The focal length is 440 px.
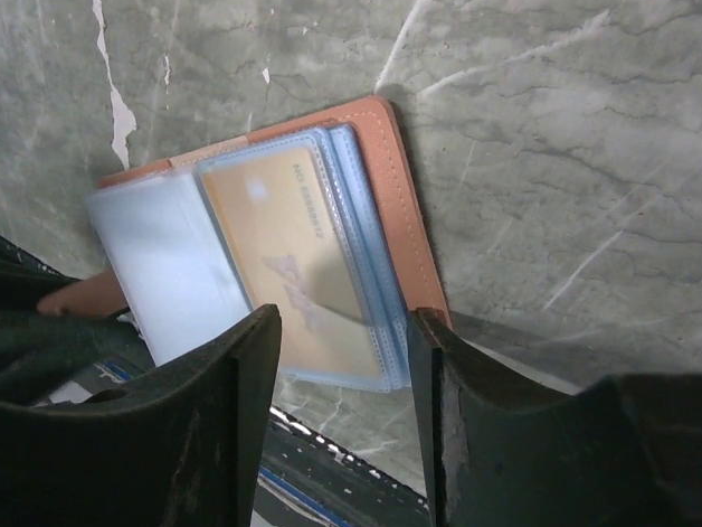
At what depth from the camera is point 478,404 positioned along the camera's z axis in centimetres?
6.4

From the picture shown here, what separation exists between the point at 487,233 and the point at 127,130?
16.1 cm

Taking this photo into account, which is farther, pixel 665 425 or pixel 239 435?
pixel 239 435

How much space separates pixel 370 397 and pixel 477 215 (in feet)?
0.322

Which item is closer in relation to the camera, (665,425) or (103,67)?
(665,425)

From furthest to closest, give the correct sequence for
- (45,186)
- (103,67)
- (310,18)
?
(45,186) > (103,67) > (310,18)

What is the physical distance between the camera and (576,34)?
9.6 centimetres

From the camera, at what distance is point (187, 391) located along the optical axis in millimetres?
78

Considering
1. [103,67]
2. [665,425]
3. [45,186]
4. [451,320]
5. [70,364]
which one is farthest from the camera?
[45,186]

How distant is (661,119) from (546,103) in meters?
0.025

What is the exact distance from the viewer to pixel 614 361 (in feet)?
0.409

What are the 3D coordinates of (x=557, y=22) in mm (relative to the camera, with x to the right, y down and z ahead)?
(46, -54, 97)

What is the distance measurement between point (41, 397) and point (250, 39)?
0.188m

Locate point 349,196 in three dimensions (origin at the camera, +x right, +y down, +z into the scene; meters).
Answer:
(0.000, -0.020, 0.134)

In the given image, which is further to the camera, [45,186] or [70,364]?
[45,186]

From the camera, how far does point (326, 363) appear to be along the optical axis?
0.171 metres

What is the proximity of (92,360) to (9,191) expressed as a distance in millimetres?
152

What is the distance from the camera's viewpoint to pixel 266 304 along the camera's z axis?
14.8 cm

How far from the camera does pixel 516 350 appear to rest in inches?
5.51

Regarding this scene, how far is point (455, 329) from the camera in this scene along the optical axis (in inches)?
5.85

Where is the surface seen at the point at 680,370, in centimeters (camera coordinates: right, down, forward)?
(8.9, 2.9, 11.6)

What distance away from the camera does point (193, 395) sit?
77 millimetres

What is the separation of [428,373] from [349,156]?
0.214 ft
